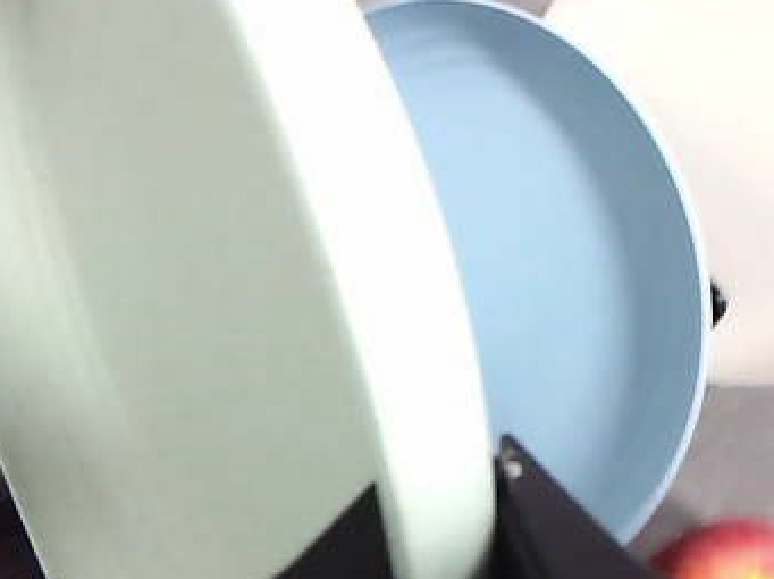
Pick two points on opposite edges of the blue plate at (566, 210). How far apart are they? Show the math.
Physical size: about 16.6 cm
Edge pixels: (495, 6), (651, 511)
Apparent size = sqrt((651 - 495)^2 + (511 - 6)^2) = 529 px
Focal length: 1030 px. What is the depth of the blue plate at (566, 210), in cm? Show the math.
Depth = focal length * physical size / apparent size = 1030 * 16.6 / 529 = 32.3 cm
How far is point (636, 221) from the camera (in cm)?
31.6
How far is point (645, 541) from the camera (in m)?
0.425
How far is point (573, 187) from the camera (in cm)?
33.6
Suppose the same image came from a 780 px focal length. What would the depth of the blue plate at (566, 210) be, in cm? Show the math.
Depth = focal length * physical size / apparent size = 780 * 16.6 / 529 = 24.5 cm
